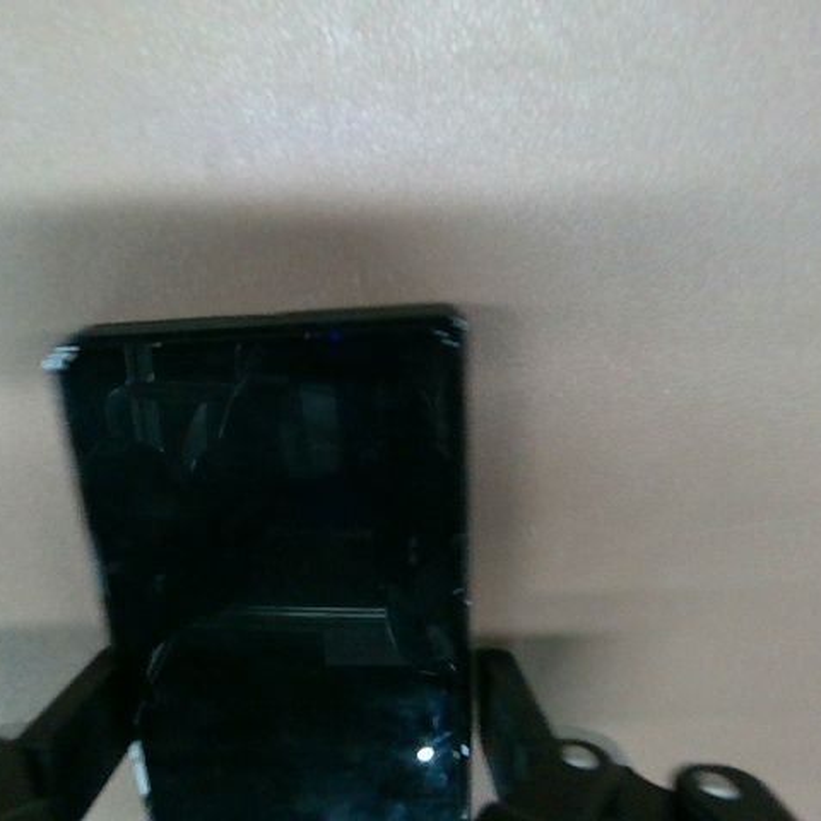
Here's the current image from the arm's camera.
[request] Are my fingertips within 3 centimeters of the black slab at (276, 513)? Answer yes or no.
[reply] no
